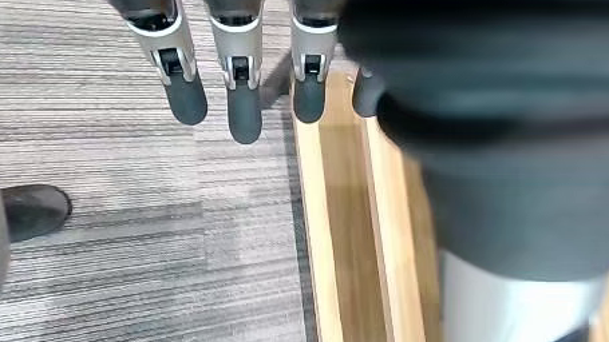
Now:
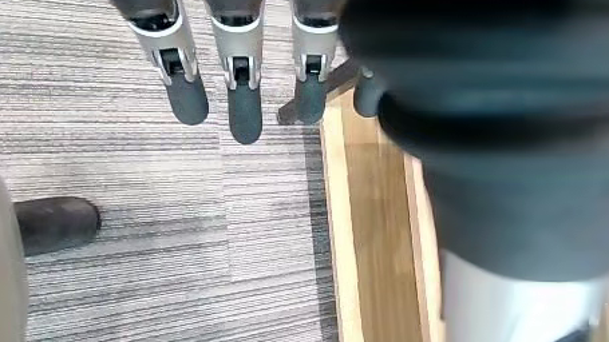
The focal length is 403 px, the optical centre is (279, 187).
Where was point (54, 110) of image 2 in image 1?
[24, 98]
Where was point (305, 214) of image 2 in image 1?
[286, 201]
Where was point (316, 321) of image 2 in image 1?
[299, 311]
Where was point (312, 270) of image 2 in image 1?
[294, 258]
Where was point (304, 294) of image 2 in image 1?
[285, 283]
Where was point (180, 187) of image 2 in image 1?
[153, 174]
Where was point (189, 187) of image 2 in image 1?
[162, 174]
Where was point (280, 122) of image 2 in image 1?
hidden
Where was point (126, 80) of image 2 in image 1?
[96, 67]
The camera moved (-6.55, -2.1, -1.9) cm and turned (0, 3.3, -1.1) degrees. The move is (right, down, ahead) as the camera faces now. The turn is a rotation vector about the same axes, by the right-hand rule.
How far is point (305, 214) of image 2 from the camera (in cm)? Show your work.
In image 1: (286, 201)
Lens distortion: small
Without the rotation = (286, 201) rotated by (0, -3.3, 1.1) degrees = (263, 201)
Disparity in x = 263 - 305 = -42 px
Pixels from centre = 263 - 279 = -16 px
Depth = (focal length * move right - pixels from centre * move ahead) / disparity = (403 * (-6.55) - (-16) * (-1.9)) / (-42) = (-2639.65 - 30.4) / (-42) = -2670.05 / (-42) = 63.6 cm
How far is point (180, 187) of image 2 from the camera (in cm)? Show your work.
In image 1: (153, 174)
Lens distortion: small
Without the rotation = (153, 174) rotated by (0, -3.3, 1.1) degrees = (127, 171)
Disparity in x = 127 - 180 = -53 px
Pixels from centre = 127 - 279 = -152 px
Depth = (focal length * move right - pixels from centre * move ahead) / disparity = (403 * (-6.55) - (-152) * (-1.9)) / (-53) = (-2639.65 - 288.8) / (-53) = -2928.45 / (-53) = 55.3 cm
